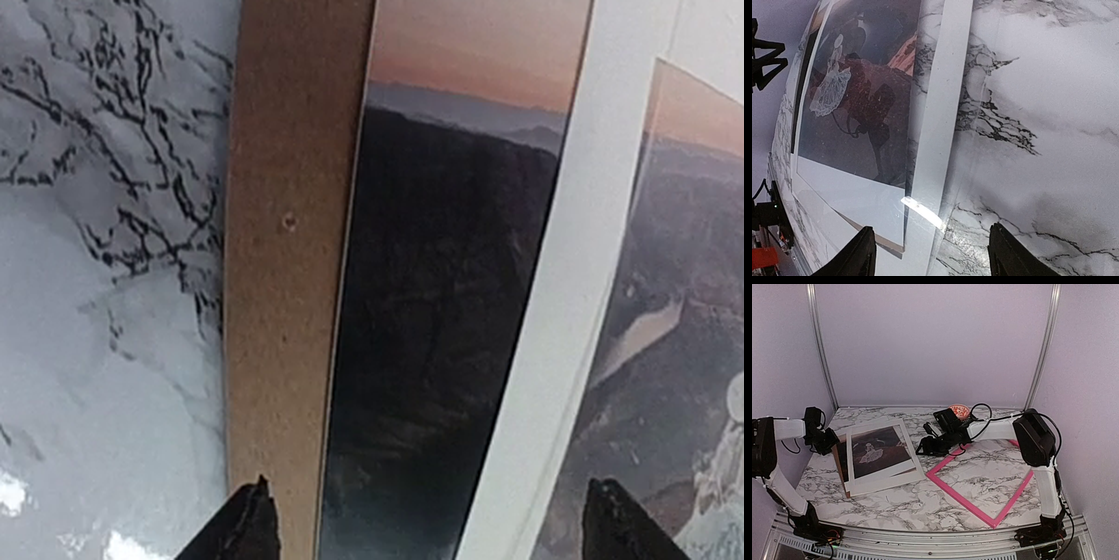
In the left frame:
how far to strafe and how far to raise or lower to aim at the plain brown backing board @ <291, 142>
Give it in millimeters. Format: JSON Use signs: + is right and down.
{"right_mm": -29, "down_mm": -42}
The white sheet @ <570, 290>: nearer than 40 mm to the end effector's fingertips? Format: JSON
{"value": false}
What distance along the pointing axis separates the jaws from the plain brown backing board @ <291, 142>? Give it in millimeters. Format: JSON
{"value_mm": 61}
